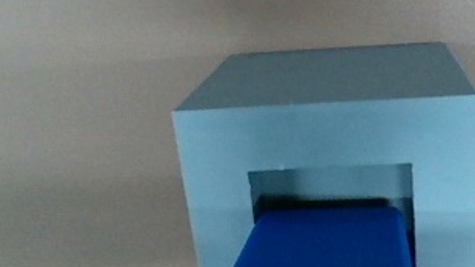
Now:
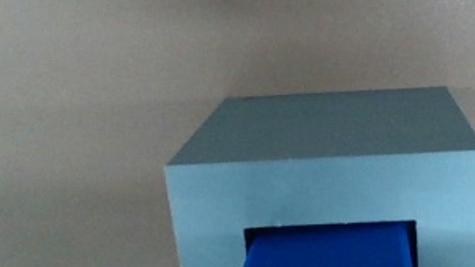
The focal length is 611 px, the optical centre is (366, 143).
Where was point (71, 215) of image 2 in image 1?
[82, 172]
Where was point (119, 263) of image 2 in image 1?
[128, 218]
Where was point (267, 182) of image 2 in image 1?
[270, 127]
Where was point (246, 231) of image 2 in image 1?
[250, 175]
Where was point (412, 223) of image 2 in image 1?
[409, 168]
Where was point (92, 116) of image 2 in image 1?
[101, 74]
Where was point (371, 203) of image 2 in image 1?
[369, 147]
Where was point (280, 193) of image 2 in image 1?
[282, 138]
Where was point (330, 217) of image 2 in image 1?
[330, 161]
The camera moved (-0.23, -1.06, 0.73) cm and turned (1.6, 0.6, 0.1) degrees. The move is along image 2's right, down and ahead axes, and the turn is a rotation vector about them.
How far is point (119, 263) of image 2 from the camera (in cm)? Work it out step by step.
Same point in image 1: (128, 218)
Lens distortion: small
Corrected for the turn = (128, 218) rotated by (-1.6, -0.6, -0.1) degrees = (120, 236)
Parallax in y = 236 − 263 = -27 px
Pixels from centre = 236 − 143 = 93 px
Depth = (focal length × move down − pixels from centre × move ahead) ÷ parallax = (611 × (-1.06) − 93 × 0.73) ÷ (-27) = (-647.66 − 67.89) ÷ (-27) = -715.55 ÷ (-27) = 26.5 cm
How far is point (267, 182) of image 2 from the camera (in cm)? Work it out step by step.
Same point in image 1: (270, 127)
Lens distortion: small
Corrected for the turn = (270, 127) rotated by (-1.6, -0.6, -0.1) degrees = (263, 144)
Parallax in y = 144 − 182 = -38 px
Pixels from centre = 144 − 143 = 1 px
Depth = (focal length × move down − pixels from centre × move ahead) ÷ parallax = (611 × (-1.06) − 1 × 0.73) ÷ (-38) = (-647.66 − 0.73) ÷ (-38) = -648.39 ÷ (-38) = 17.1 cm
